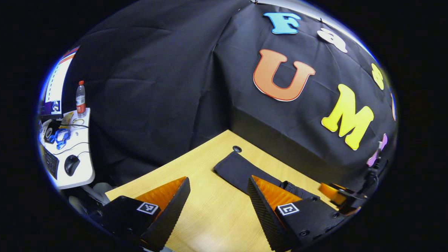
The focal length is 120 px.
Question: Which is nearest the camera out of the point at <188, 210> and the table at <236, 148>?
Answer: The point at <188, 210>

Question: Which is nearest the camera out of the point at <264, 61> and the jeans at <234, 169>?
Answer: The jeans at <234, 169>

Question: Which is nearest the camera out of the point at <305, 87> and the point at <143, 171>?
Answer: The point at <305, 87>

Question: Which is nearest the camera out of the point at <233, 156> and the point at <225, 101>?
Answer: The point at <233, 156>

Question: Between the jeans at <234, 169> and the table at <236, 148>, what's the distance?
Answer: 16.9cm

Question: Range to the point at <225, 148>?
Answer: 55.5cm

